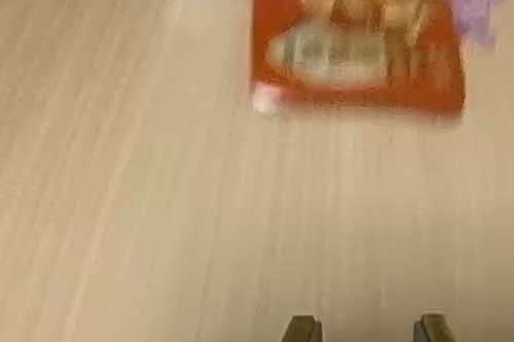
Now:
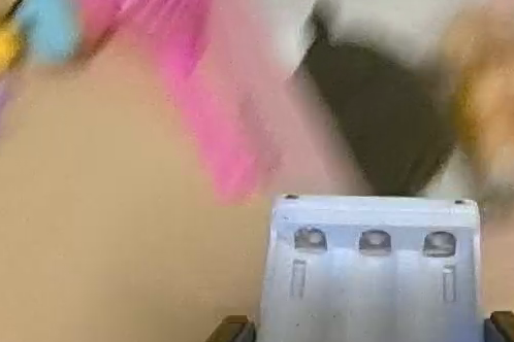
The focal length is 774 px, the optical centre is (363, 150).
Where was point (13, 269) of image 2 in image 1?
[512, 177]
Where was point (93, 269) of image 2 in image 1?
out of view
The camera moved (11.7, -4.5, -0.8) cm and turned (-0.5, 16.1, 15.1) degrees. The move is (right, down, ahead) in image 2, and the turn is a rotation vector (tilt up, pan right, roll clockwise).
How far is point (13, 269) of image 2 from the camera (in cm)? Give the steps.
In image 1: (512, 177)
Lens distortion: too large to triangulate
Depth by eye ≈ 28.6 cm
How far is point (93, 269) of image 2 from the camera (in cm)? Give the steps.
In image 1: out of view, so can't triangulate
Depth by eye ≈ 29.7 cm
